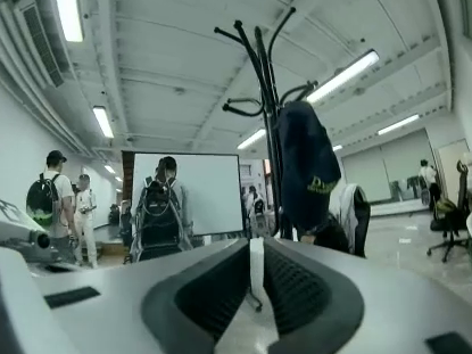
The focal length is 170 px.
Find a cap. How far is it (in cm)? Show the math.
Pixel: (312, 172)
Endpoints: (283, 166), (338, 164)
Span in pixels = √((338 − 283)² + (166 − 164)²) = 55 px
Physical span ≈ 11.3 cm
Depth = focal length × physical span / span in pixels = 170 × 11.3 / 55 = 34.9 cm
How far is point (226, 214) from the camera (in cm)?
185.5
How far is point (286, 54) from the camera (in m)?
2.13
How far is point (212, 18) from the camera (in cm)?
155.7
